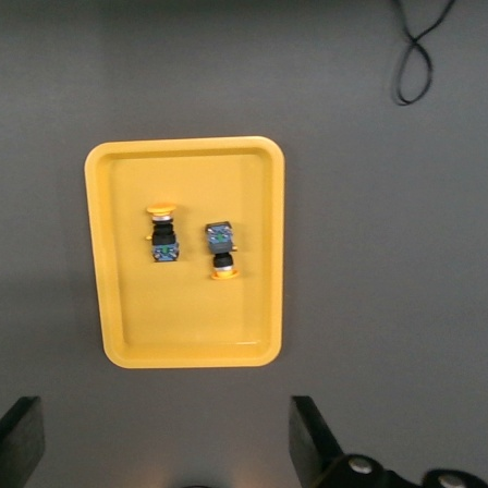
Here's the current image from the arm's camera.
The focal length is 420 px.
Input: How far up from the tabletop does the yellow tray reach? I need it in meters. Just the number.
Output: 0.032
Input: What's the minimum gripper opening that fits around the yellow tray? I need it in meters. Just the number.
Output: 0.266
